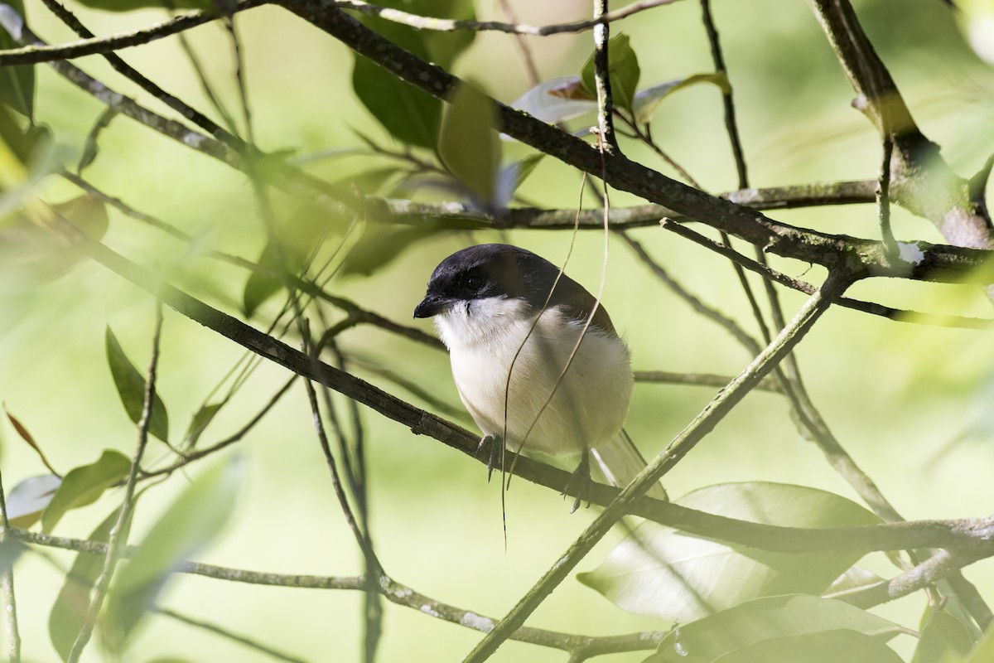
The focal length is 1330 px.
Question: Distance between the dark leaf at [170, 548] and the green leaf at [725, 566] please
A) 85 mm
B) 242 mm
C) 144 mm
Answer: B)

Question: Distance of the green leaf at [725, 566] from the lens?
A) 548 mm
B) 354 mm
Answer: A)

Question: Which is at a greater distance from the camera, the dark leaf at [170, 548] or pixel [680, 551]?
A) pixel [680, 551]
B) the dark leaf at [170, 548]
Answer: A)

Question: How much extra distance from the camera does pixel [7, 27] have compared with pixel [783, 237]?
A) 76 mm
B) 242 mm
C) 135 mm
Answer: C)

Question: So how far away from us is pixel [232, 473] in this picture?
A) 1398 mm
B) 418 mm
C) 228 mm
D) 764 mm
Answer: B)

